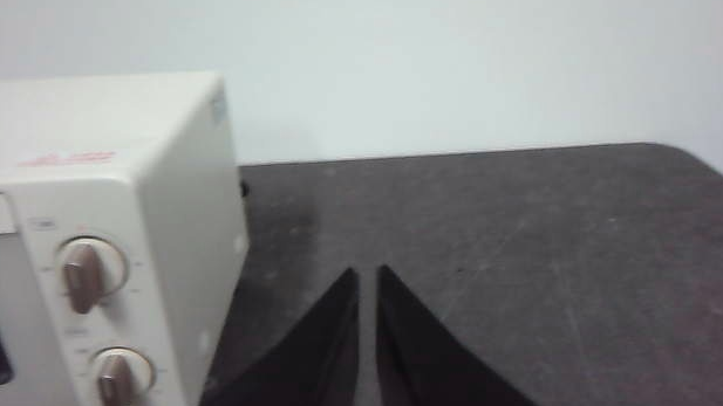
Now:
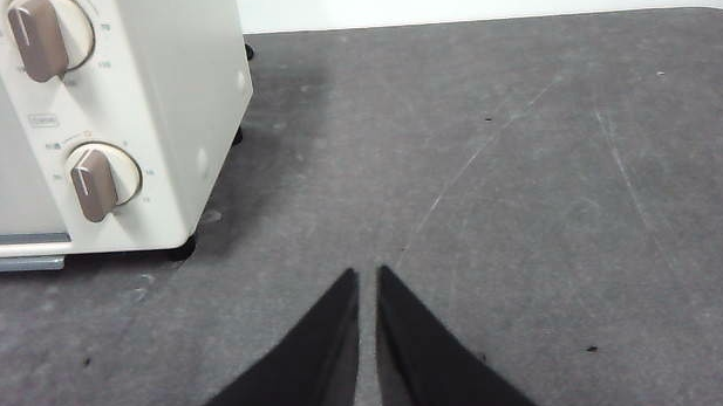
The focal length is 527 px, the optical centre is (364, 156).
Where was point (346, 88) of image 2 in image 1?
[332, 231]
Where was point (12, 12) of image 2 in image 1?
[68, 266]
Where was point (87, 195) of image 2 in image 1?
[108, 398]
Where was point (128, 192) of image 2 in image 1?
[142, 387]
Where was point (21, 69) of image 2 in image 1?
[63, 295]
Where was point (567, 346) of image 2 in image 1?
out of view
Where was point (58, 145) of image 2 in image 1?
[85, 350]
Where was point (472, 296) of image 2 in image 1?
out of view
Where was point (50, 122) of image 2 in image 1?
[82, 333]
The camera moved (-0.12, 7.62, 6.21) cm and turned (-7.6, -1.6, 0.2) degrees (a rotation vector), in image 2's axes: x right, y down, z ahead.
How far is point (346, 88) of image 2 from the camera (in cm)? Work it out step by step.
Match in image 1: (332, 231)
Lens distortion: small
With the camera's turn undone = (332, 231) rotated by (7.6, 1.6, -0.2) degrees = (347, 161)
Disparity in y = 161 - 88 = 73 px
Pixels from centre = 161 - 156 = 5 px
Depth = (focal length * move down - pixels from centre * move ahead) / disparity = (527 * 7.62 - 5 * 6.21) / 73 = (4015.74 - 31.05) / 73 = 3984.69 / 73 = 54.6 cm
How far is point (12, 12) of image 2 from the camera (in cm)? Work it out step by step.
Match in image 1: (68, 266)
Lens distortion: small
With the camera's turn undone = (68, 266) rotated by (7.6, 1.6, -0.2) degrees = (93, 194)
Disparity in y = 194 - 12 = 182 px
Pixels from centre = 194 - 156 = 38 px
Depth = (focal length * move down - pixels from centre * move ahead) / disparity = (527 * 7.62 - 38 * 6.21) / 182 = (4015.74 - 235.98) / 182 = 3779.76 / 182 = 20.8 cm
